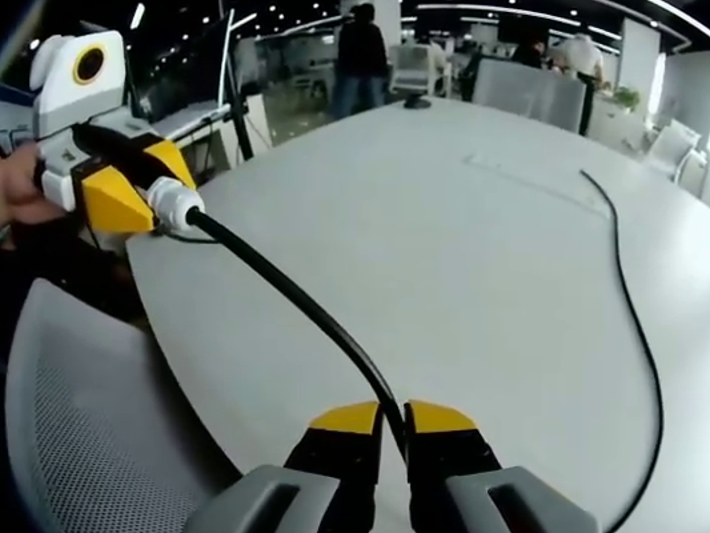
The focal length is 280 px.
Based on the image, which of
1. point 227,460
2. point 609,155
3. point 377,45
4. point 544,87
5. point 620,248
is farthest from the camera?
point 377,45

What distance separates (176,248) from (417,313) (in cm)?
38.4

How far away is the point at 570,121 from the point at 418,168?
2.585 feet

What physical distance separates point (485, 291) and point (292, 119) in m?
4.110

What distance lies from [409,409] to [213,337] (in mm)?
241

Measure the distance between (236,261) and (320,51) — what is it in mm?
5351

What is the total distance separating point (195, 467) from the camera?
0.553 feet

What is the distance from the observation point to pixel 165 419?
0.200 meters

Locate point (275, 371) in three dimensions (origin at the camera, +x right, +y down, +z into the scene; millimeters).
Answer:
(-73, 93, 234)

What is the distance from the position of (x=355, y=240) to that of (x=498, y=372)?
227 mm

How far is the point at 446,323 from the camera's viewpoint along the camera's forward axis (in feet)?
0.819

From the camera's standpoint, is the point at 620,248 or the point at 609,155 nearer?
the point at 620,248

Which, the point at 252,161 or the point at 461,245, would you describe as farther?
the point at 252,161

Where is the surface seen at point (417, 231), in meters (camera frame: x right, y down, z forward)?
(0.080, -0.045, 0.352)

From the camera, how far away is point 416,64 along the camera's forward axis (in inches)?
91.04

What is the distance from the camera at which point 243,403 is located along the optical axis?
212 mm

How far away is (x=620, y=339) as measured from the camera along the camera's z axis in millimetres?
191

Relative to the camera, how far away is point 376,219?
38.0 centimetres

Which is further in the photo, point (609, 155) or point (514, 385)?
point (609, 155)

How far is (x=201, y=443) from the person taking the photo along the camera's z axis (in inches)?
7.66

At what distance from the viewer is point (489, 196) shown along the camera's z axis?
0.400 m

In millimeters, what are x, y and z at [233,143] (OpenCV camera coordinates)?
(-883, -867, 1744)

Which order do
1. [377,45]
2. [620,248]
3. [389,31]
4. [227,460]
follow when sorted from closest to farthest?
[227,460]
[620,248]
[377,45]
[389,31]
